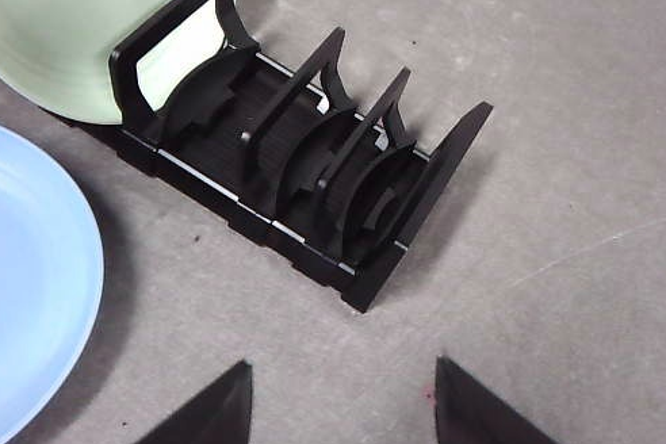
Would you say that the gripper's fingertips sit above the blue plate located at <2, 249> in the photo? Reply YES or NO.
NO.

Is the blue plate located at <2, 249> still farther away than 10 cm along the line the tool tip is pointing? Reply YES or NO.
YES

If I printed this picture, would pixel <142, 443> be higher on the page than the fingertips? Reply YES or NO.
NO.

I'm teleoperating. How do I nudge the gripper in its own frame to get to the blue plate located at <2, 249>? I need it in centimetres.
Move 17.3 cm left, 4.8 cm down and 18.3 cm forward.

